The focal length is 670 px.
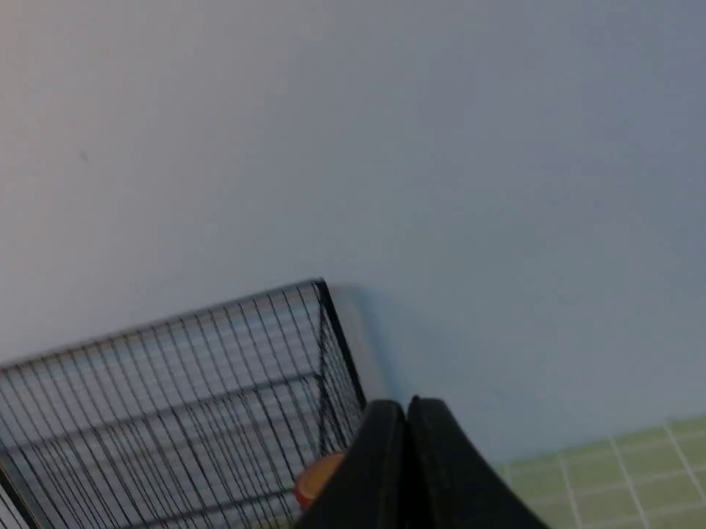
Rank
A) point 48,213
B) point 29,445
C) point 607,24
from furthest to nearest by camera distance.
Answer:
point 29,445
point 48,213
point 607,24

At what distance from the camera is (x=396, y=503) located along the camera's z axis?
0.272 feet

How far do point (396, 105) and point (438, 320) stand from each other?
0.19 m

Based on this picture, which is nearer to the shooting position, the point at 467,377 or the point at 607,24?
the point at 607,24

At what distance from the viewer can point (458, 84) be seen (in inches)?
19.49

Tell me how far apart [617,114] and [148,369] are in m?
0.44

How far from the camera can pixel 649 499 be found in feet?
1.70

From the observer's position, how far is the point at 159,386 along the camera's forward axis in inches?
23.71

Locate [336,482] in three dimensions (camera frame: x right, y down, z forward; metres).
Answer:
(-0.002, 0.028, 0.087)

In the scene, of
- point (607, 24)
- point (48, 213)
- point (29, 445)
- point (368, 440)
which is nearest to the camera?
point (368, 440)

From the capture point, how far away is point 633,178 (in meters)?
0.52

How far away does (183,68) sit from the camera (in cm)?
49.8

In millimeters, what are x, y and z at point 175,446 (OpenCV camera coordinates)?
(-165, 169, 627)

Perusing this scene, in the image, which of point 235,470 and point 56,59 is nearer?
point 56,59

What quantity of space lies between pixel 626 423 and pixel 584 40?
0.34 metres

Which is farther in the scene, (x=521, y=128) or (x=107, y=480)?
(x=107, y=480)

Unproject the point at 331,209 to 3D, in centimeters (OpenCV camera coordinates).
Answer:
(-1.7, -4.4, 53.5)

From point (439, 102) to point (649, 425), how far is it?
35.4 centimetres

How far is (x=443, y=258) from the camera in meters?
0.55

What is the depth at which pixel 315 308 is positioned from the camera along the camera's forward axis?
0.57m

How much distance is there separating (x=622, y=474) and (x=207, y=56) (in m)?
0.47

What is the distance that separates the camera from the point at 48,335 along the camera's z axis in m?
0.58

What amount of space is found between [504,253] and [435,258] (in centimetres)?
5.7
